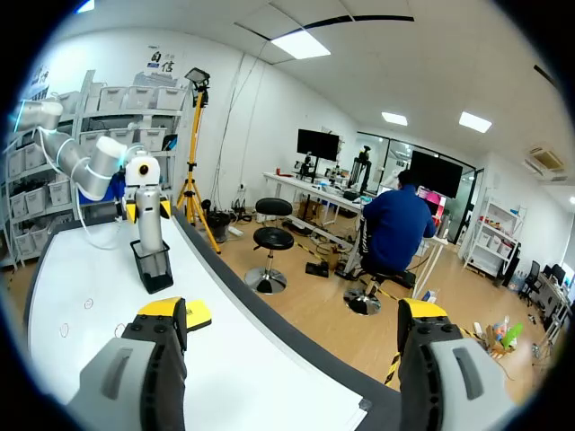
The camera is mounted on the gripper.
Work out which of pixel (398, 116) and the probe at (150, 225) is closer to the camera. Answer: probe at (150, 225)
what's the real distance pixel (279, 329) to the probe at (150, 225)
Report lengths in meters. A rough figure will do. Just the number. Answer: 0.32
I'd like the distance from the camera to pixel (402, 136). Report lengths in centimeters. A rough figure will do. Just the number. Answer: 457
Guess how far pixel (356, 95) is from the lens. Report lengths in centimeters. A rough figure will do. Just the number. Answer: 317
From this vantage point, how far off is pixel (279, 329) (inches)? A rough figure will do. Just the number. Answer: 13
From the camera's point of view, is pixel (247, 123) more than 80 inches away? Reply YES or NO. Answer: YES
